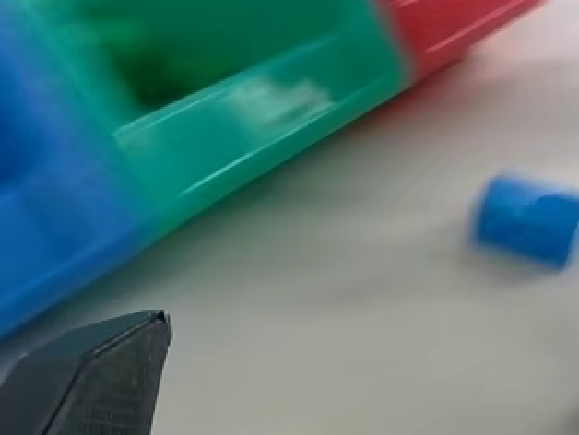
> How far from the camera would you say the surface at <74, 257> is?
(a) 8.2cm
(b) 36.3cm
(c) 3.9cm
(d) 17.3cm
d
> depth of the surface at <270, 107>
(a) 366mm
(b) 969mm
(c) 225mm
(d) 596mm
c
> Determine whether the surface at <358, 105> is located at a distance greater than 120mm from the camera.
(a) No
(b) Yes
b
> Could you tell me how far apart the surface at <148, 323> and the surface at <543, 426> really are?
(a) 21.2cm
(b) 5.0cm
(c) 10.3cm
c
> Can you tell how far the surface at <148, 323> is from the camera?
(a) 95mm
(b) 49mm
a
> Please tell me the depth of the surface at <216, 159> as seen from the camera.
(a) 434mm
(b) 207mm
b
